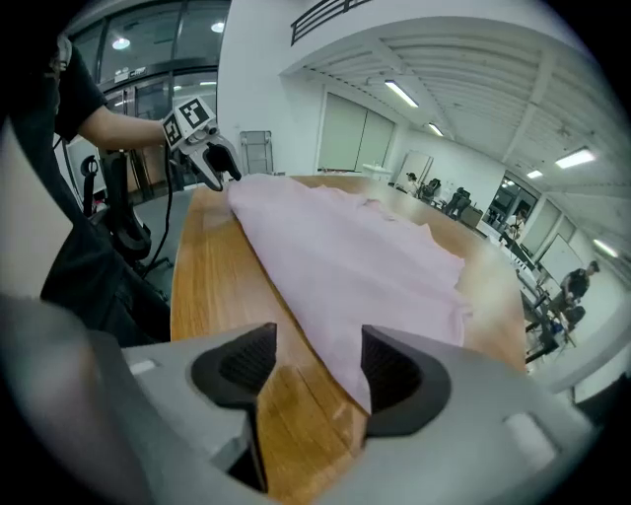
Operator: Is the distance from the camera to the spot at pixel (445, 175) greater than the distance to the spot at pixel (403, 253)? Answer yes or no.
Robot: Yes
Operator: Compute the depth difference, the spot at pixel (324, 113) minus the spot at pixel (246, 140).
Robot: Approx. 0.48 m
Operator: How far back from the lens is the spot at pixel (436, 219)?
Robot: Approx. 0.51 m
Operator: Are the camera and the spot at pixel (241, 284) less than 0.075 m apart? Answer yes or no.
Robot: No
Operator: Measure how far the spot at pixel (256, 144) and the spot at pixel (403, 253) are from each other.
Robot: Approx. 3.45 m
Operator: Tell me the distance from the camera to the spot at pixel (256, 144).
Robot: Approx. 2.52 m
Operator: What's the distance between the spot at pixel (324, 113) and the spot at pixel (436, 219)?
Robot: Approx. 4.03 m
